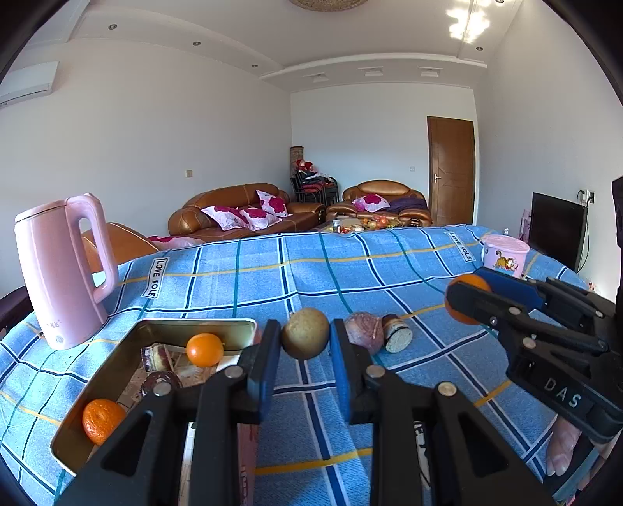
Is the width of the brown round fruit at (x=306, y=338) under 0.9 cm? No.
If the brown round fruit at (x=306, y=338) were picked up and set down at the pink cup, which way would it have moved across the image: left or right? Right.
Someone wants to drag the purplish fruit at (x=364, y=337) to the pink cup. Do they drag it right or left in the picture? Right.
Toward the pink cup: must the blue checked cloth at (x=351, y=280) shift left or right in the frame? Right.
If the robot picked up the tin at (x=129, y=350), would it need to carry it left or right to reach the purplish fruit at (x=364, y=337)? Right.
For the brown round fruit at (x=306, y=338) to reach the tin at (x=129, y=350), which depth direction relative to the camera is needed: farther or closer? Farther.
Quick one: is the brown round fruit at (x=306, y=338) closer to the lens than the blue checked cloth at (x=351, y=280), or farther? Closer.
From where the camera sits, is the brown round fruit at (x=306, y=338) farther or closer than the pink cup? Closer.
